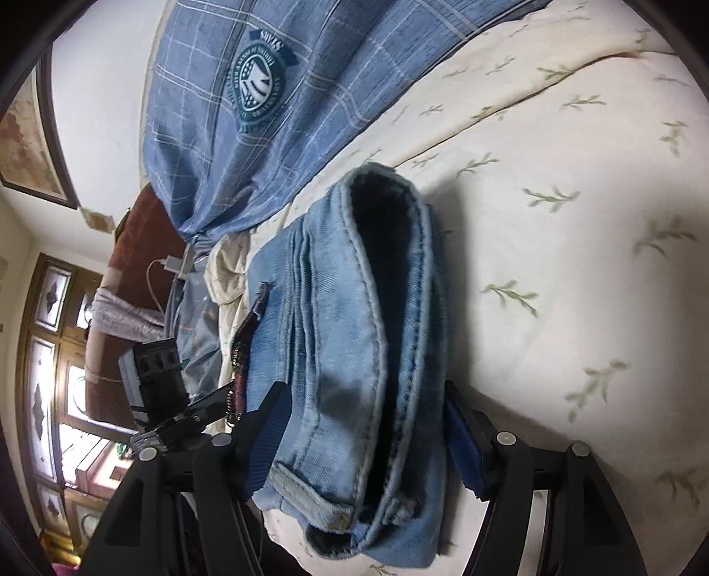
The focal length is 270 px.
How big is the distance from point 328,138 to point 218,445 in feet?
1.084

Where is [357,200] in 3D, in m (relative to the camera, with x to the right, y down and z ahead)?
(-0.001, -0.046, 0.106)

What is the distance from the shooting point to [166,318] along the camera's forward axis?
621mm

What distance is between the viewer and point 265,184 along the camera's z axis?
404mm

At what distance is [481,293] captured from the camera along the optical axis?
10.8 cm

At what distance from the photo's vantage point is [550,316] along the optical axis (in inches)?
3.13

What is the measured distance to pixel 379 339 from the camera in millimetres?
100

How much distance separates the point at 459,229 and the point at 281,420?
0.119m

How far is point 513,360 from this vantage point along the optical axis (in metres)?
0.089

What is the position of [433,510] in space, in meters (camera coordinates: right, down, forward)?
(0.030, 0.080, 0.085)

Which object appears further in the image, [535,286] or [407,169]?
[407,169]

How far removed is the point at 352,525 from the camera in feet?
0.260

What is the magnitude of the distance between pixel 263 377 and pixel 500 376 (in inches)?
5.14

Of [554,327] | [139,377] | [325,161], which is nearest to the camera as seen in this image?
[554,327]

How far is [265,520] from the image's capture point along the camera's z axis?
238 mm

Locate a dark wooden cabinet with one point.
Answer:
(49, 355)

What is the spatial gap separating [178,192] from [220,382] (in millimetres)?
441

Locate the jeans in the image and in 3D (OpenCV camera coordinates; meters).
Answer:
[346, 310], at (-0.005, 0.000, 0.111)

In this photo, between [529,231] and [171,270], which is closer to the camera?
[529,231]
